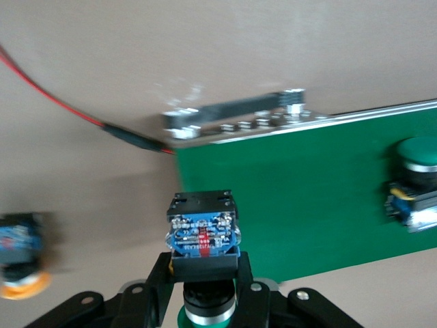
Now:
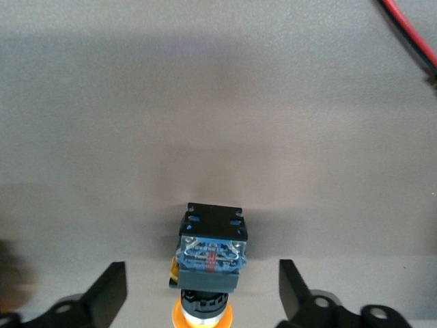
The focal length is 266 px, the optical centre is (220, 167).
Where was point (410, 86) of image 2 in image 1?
[94, 133]
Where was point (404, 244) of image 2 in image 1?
[147, 217]
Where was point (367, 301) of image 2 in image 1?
[150, 261]
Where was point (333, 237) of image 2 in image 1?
[102, 220]
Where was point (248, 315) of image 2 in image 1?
[77, 286]
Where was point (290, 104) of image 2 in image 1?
[37, 152]
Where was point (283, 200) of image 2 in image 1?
[60, 203]
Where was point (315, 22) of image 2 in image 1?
[31, 113]
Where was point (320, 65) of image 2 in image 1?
[43, 131]
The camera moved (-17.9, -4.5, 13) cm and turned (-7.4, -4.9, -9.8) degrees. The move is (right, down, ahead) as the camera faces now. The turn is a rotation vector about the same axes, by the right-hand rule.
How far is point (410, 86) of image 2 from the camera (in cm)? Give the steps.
In image 1: (94, 133)
Lens distortion: small
Corrected for the turn = (94, 133) rotated by (7.4, 4.9, 9.8) degrees = (128, 80)
Shift in x = 128 - 410 = -282 px
Pixels from centre = 128 - 220 = -92 px
Depth = (focal length · move right - pixels from centre · move ahead) / shift = (266 · (-17.9) - (-92) · 13) / (-282) = (-4761.4 - (-1196)) / (-282) = -3565.4 / (-282) = 12.6 cm
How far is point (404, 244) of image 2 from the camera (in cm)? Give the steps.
In image 1: (147, 217)
Lens distortion: small
Corrected for the turn = (147, 217) rotated by (7.4, 4.9, 9.8) degrees = (167, 171)
Shift in x = 167 - 404 = -237 px
Pixels from centre = 167 - 220 = -53 px
Depth = (focal length · move right - pixels from centre · move ahead) / shift = (266 · (-17.9) - (-53) · 13) / (-237) = (-4761.4 - (-689)) / (-237) = -4072.4 / (-237) = 17.2 cm
